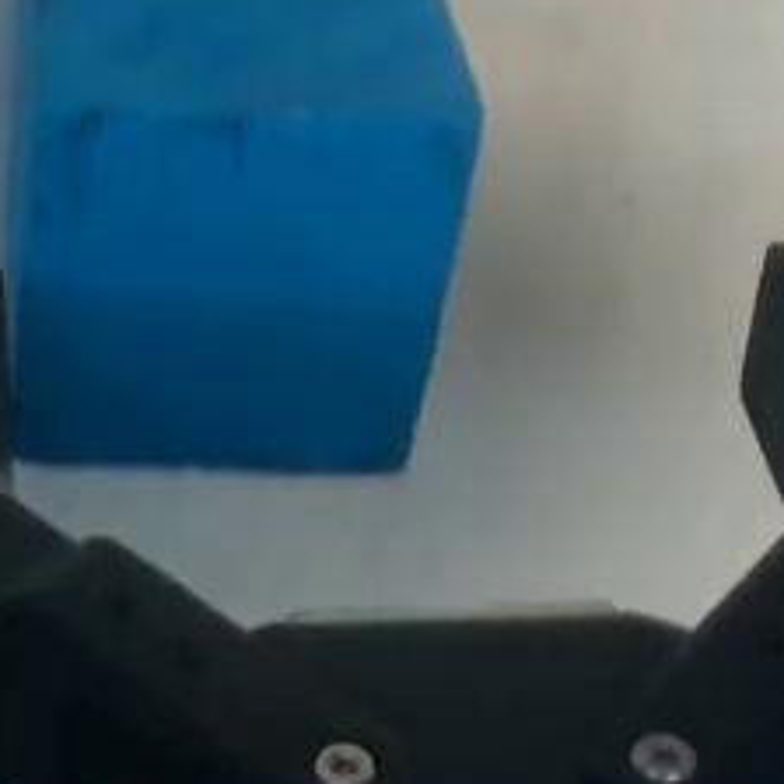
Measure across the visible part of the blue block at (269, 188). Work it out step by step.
Physical span ~ 5.0 cm
Edge pixels: (11, 178), (466, 197)
Apparent span = sqrt((466 - 11)**2 + (197 - 178)**2) = 455 px
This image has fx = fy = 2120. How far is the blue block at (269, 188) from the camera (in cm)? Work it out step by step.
Distance = focal length * physical span / apparent span = 2120 * 5.0 / 455 = 23.3 cm
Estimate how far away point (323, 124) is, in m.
0.227
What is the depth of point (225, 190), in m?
0.232
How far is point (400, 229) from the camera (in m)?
0.235
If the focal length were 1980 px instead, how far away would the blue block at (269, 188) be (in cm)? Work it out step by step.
Distance = focal length * physical span / apparent span = 1980 * 5.0 / 455 = 21.8 cm
